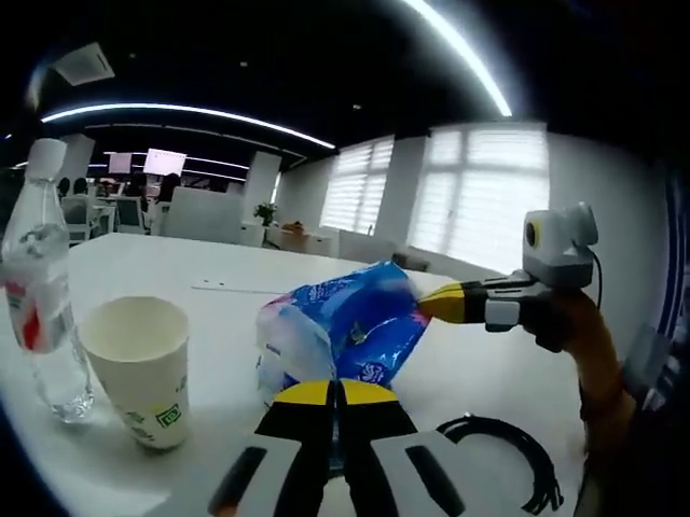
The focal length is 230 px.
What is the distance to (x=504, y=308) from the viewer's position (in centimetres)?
15.1

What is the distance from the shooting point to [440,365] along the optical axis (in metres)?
0.286

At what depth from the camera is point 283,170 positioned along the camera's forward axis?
19.463 feet

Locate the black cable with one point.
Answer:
(506, 458)

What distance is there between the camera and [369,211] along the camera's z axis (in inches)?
142.32

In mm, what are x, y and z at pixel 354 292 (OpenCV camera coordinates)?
(10, 13, 163)

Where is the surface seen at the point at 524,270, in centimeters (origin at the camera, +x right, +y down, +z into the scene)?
(19.7, -0.4, 18.6)

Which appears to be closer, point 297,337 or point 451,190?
point 297,337

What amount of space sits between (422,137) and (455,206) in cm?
125.7

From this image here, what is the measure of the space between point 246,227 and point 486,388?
3.112m

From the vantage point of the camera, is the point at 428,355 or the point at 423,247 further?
the point at 423,247

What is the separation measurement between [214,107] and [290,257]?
3.835 m

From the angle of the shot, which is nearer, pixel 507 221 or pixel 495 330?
pixel 495 330

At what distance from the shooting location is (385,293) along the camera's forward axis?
18.0 centimetres

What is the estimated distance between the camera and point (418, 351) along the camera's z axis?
321 millimetres

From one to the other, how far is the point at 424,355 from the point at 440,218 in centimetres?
258.1

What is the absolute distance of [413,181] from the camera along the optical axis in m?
2.860

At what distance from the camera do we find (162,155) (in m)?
2.097
